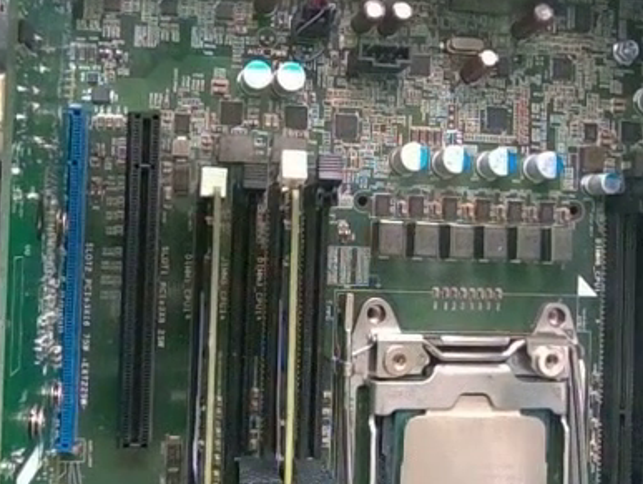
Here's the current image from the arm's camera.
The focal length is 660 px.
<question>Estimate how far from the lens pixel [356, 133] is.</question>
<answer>0.193 meters.</answer>
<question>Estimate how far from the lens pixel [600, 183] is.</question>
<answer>0.204 meters.</answer>
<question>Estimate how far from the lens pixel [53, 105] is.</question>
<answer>0.136 meters.</answer>
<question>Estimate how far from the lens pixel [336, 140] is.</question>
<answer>0.192 meters.</answer>
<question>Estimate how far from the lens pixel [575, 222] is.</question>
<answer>0.210 meters.</answer>
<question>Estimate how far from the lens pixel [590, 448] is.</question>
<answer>0.209 meters.</answer>
